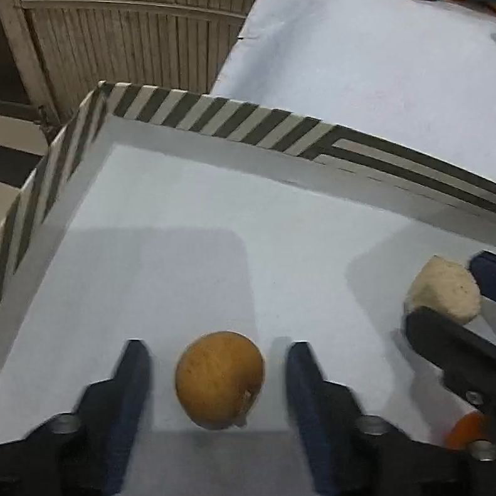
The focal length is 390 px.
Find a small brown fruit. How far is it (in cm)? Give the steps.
Location: (219, 374)
Edge pixels: (196, 423), (239, 334)
Size in pixels = √((239 − 196)² + (423 − 334)²) = 99 px
Real size ≈ 3.0 cm
Distance = focal length × real size ÷ size in pixels = 390 × 3.0 ÷ 99 = 11.8 cm
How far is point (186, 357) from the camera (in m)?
0.116
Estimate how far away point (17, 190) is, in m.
1.131
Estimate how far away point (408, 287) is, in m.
0.143
